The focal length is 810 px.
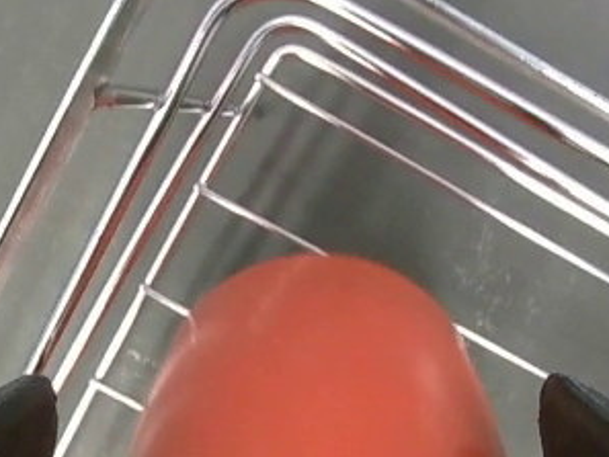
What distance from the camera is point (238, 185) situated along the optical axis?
22.1 cm

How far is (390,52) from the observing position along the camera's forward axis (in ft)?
0.699

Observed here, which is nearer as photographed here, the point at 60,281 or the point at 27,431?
the point at 27,431

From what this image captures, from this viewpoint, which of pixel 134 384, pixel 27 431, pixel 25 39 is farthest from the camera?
pixel 134 384

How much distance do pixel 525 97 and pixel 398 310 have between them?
81mm

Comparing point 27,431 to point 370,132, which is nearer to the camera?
point 27,431

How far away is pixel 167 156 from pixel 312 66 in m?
0.046

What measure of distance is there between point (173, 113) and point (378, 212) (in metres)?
0.061

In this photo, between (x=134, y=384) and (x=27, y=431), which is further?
(x=134, y=384)

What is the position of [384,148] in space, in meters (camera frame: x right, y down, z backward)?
(0.022, -0.021, -0.219)

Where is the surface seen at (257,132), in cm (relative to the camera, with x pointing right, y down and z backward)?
(-1.3, -2.6, -21.8)

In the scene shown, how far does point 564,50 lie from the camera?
0.212m

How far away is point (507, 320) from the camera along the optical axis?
22.9cm

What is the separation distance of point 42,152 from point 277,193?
0.212ft

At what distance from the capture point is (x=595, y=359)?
0.231 m

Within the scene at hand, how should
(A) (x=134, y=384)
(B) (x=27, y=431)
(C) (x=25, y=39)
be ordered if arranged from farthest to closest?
1. (A) (x=134, y=384)
2. (C) (x=25, y=39)
3. (B) (x=27, y=431)

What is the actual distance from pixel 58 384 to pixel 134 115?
82mm

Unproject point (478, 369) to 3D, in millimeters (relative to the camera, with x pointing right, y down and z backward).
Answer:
(51, 42, -232)

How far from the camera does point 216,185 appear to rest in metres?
0.221

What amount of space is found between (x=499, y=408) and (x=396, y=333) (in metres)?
0.095

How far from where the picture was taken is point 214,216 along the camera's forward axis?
8.79 inches

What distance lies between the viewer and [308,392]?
0.431ft

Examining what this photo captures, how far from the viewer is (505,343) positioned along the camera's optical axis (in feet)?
0.756
